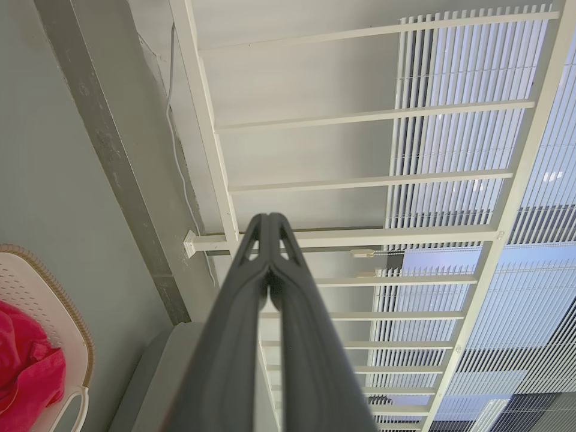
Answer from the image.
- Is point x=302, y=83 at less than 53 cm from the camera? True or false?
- false
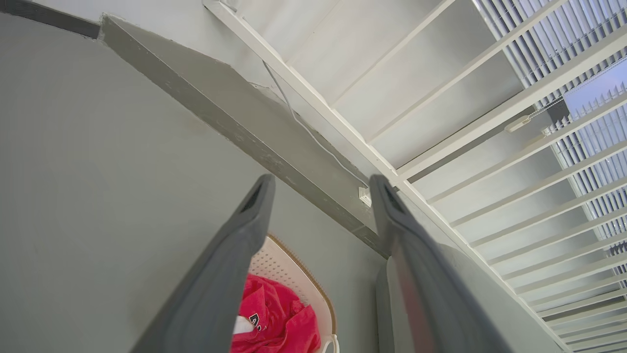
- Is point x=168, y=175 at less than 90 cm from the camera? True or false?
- true
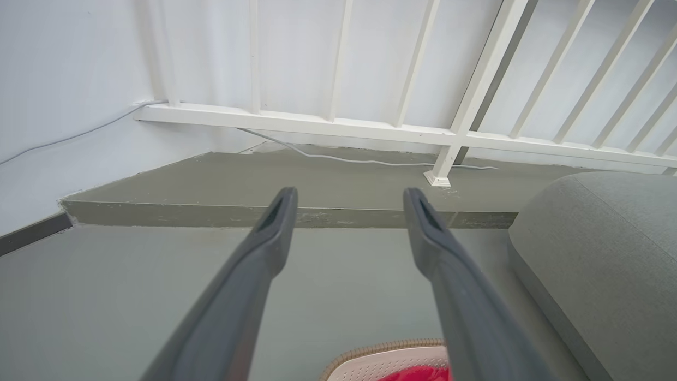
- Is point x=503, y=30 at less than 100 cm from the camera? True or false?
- true
